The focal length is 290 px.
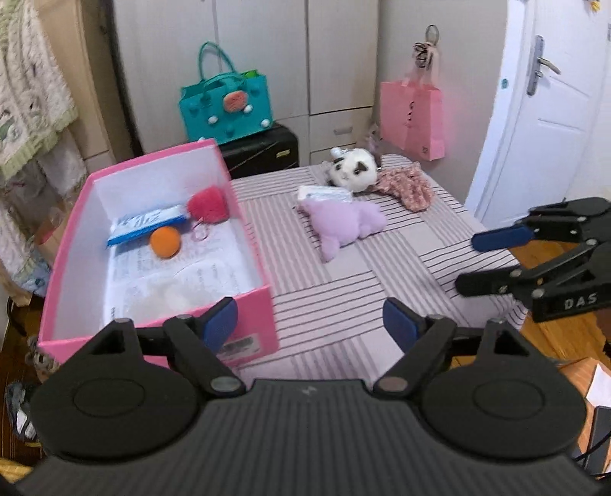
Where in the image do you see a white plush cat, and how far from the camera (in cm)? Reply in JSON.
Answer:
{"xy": [353, 172], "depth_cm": 42.2}

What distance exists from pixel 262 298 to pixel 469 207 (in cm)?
99.1

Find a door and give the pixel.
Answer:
[554, 115]

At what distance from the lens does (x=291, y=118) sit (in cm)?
114.5

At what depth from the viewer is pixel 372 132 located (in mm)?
1276

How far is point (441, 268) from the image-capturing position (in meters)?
0.346

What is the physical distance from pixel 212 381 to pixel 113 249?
0.406 m

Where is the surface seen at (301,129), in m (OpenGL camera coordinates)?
(-0.029, 0.466, -1.201)

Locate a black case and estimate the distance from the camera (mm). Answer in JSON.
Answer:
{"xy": [264, 151], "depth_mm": 938}

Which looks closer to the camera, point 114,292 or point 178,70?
point 114,292

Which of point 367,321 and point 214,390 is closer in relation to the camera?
point 214,390

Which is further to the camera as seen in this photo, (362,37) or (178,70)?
(362,37)

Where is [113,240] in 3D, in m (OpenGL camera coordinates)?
(-0.265, -0.008, -0.323)

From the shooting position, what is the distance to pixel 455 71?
2.473 feet

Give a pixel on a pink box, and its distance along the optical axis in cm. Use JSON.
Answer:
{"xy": [252, 298], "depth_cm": 19.0}

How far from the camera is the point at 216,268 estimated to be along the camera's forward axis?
1.128 feet

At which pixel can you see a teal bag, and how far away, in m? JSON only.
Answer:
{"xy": [227, 107], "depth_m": 0.808}

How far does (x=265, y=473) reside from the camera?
35 mm

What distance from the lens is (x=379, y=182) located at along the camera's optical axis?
46.2 centimetres

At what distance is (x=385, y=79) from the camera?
1.133 metres

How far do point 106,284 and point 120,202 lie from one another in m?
0.135

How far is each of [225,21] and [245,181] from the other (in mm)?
736

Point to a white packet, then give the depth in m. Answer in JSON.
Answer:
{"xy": [325, 195], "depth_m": 0.428}
